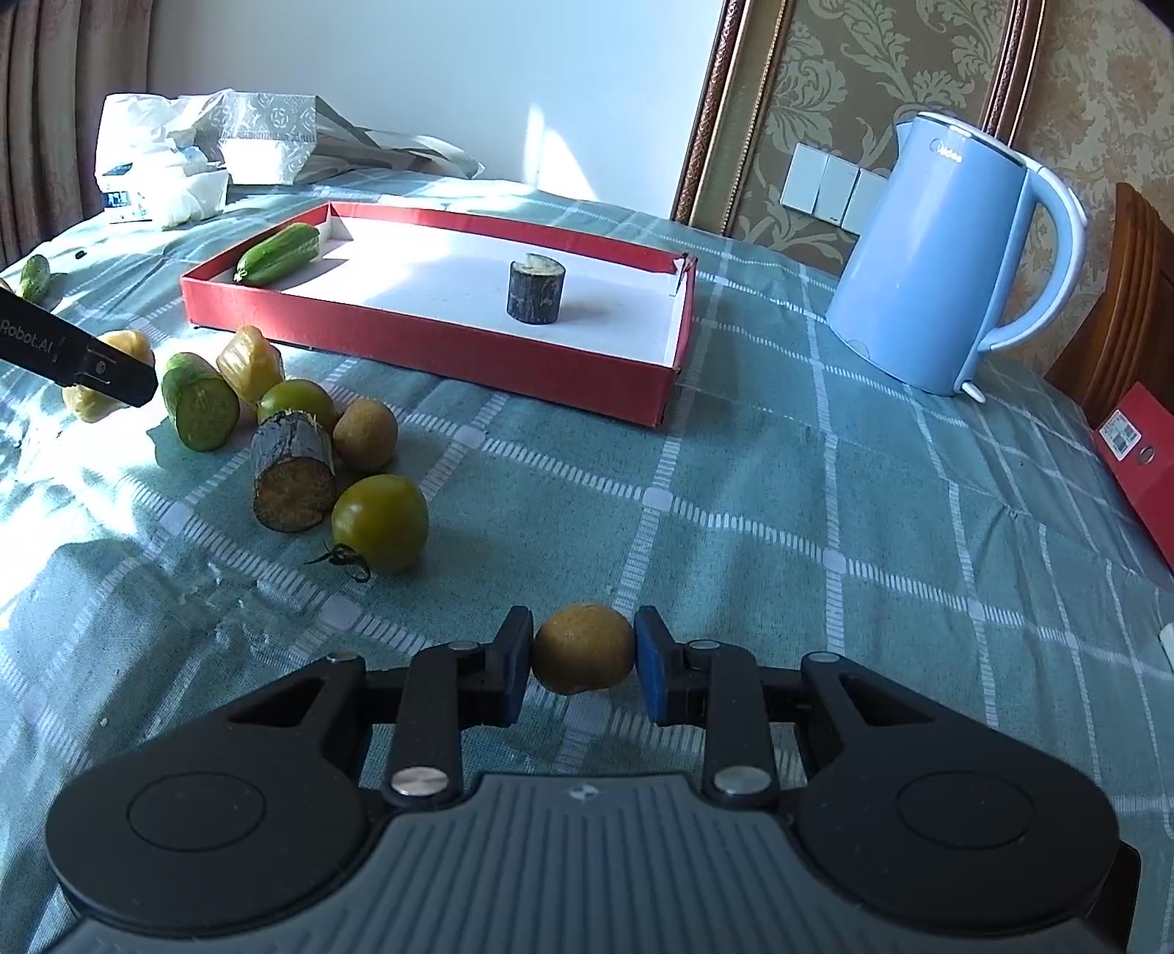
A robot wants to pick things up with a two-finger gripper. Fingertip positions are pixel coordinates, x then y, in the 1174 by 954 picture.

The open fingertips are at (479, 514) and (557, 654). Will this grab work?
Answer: No

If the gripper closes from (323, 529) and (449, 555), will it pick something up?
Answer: Yes

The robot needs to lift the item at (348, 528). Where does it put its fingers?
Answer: [[299, 553], [456, 531]]

